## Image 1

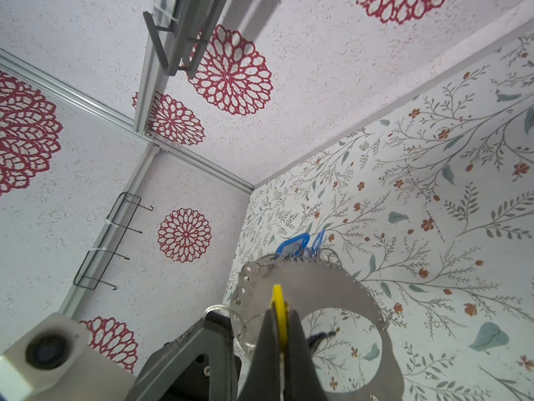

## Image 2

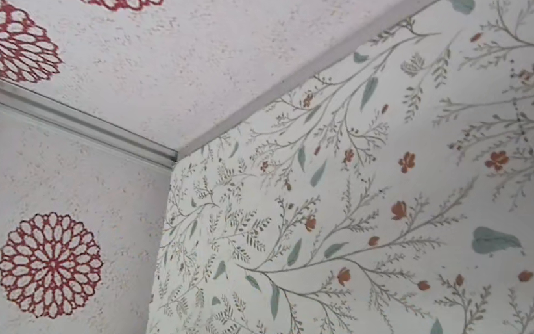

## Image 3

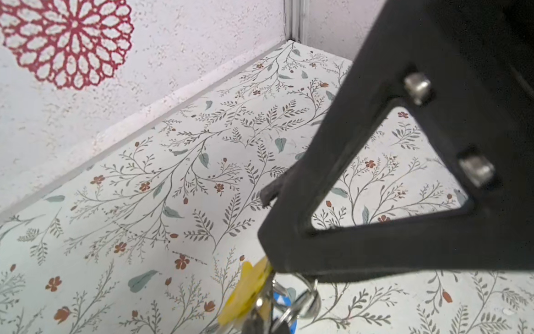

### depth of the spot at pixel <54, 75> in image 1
25.6 in.

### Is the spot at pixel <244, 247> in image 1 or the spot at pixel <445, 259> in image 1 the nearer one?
The spot at pixel <445, 259> in image 1.

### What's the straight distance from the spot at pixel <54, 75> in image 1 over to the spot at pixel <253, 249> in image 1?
27.9 in.

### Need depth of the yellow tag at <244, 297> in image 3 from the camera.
4.3 in.

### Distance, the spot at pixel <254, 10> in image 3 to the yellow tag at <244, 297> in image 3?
25.6 in.

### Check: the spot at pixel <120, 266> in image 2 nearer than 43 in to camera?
Yes.

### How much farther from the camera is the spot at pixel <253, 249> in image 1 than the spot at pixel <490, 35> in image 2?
12.2 in.

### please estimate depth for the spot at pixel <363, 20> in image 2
20.4 in.

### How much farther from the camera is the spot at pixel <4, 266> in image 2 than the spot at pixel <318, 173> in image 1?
4.2 in.

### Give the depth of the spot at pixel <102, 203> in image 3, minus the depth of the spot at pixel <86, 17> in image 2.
-5.5 in.

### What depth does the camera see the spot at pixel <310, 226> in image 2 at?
18.1 in.

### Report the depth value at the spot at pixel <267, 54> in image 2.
23.2 in.

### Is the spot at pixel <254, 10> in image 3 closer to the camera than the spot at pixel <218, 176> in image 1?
Yes.

